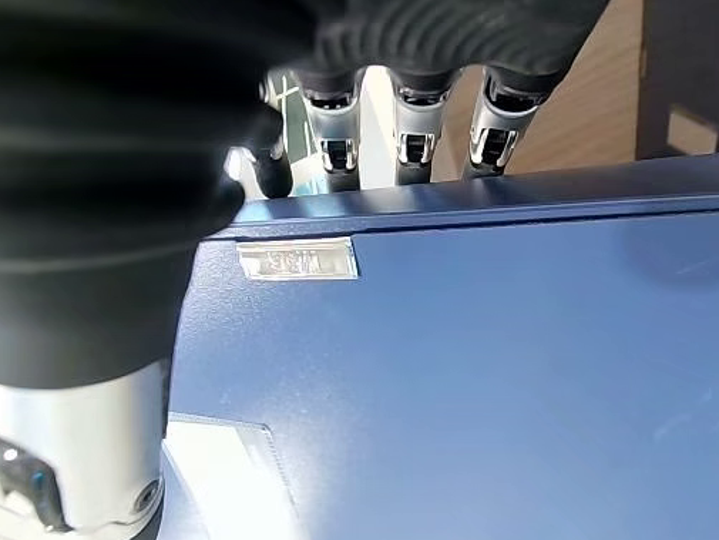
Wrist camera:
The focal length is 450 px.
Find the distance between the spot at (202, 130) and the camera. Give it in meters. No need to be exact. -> Approximately 0.06 m.
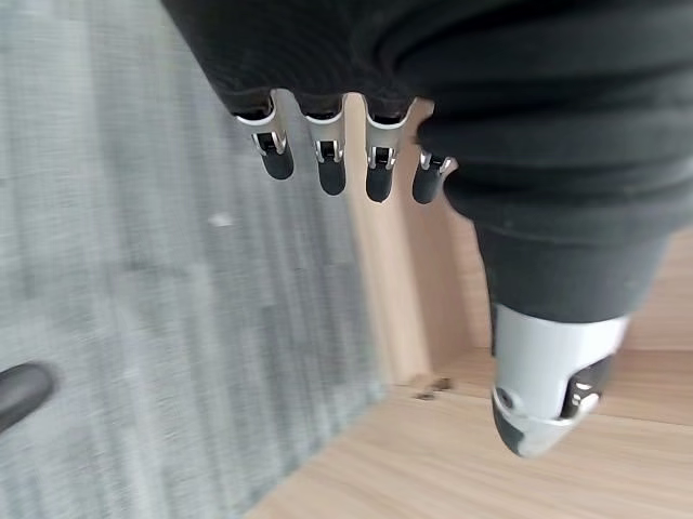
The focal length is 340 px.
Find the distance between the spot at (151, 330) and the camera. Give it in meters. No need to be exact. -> Approximately 0.52 m.
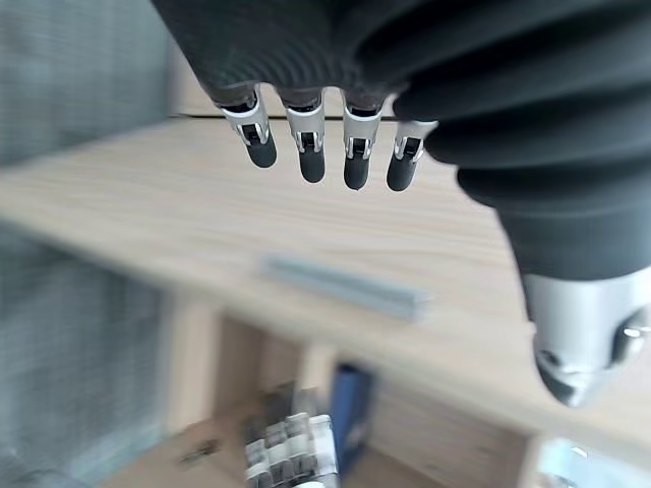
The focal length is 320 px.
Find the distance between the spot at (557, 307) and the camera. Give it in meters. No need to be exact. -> Approximately 0.10 m.
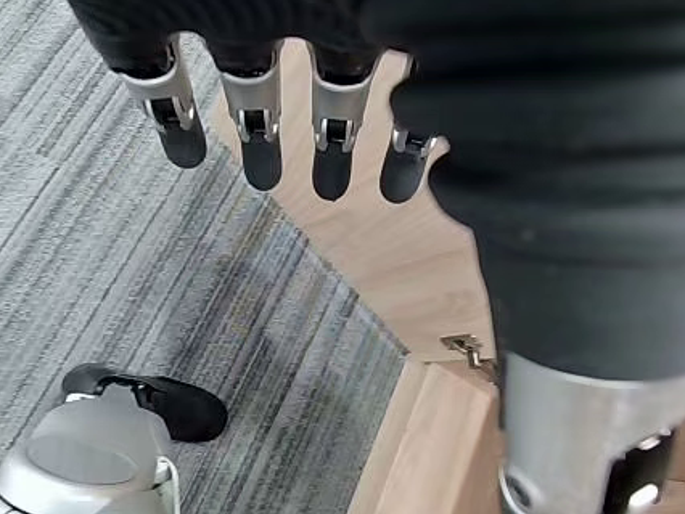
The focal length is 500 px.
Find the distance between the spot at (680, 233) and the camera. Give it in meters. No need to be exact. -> Approximately 0.06 m.
